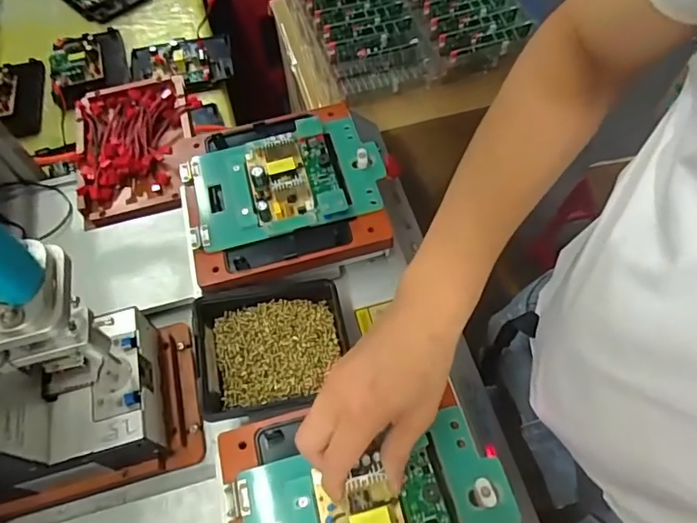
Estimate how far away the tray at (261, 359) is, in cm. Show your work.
Opposite edges: (196, 360), (346, 334)
Physical span ≈ 14.4 cm
Span in pixels = √((346 − 196)² + (360 − 334)²) = 152 px
Focal length ≈ 520 px
Depth = focal length × physical span ÷ span in pixels = 520 × 14.4 ÷ 152 = 49.3 cm
